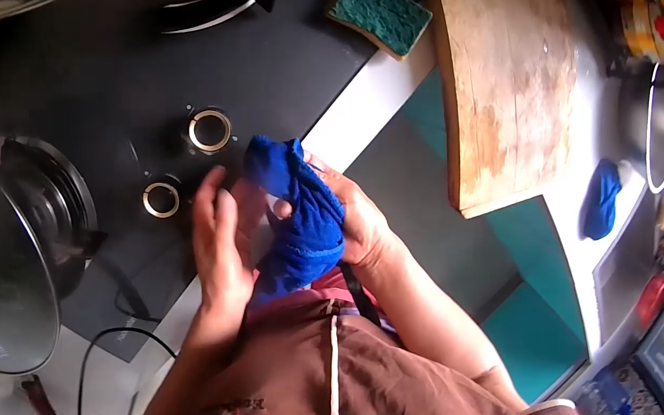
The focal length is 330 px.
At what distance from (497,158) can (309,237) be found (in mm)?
280

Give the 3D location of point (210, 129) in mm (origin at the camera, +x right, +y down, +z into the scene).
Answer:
(-117, -78, 300)

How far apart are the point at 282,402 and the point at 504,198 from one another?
38.8 cm

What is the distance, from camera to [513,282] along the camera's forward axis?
1.471m

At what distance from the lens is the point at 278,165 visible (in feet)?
0.963

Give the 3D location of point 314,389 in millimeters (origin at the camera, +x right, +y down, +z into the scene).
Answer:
(-7, 123, 200)

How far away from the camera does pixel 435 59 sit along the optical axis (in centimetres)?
35.8

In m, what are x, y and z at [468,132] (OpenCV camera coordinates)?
(0.168, -0.090, 0.366)

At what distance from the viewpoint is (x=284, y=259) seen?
29.4 cm

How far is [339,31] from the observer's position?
320mm

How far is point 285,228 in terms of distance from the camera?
0.288 metres

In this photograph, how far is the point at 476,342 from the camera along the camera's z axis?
0.302 m

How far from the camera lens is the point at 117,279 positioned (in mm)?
510

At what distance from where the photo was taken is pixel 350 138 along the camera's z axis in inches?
15.13
